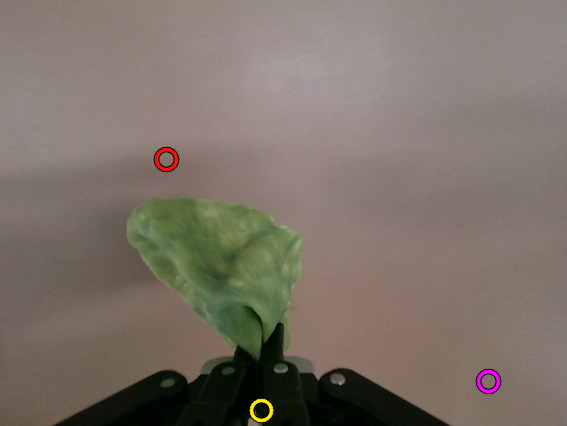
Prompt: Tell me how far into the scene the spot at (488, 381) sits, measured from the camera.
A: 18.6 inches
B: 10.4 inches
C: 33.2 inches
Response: A

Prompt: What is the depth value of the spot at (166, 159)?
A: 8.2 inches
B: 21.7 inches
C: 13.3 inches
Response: C

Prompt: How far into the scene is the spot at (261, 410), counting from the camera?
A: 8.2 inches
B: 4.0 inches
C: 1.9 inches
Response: B

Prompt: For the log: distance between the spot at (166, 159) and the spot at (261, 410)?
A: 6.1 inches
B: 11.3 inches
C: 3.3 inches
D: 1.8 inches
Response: B

